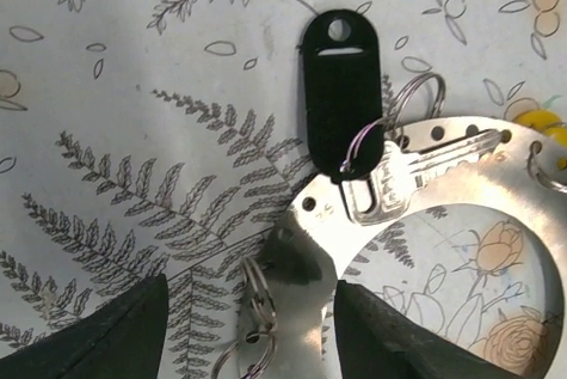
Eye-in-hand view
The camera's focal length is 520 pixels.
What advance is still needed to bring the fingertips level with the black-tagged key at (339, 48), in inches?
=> 2.1 in
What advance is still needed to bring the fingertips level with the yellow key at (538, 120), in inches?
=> 2.1 in
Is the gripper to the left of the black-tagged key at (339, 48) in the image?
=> yes
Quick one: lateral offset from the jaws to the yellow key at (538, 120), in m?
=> right by 0.095 m
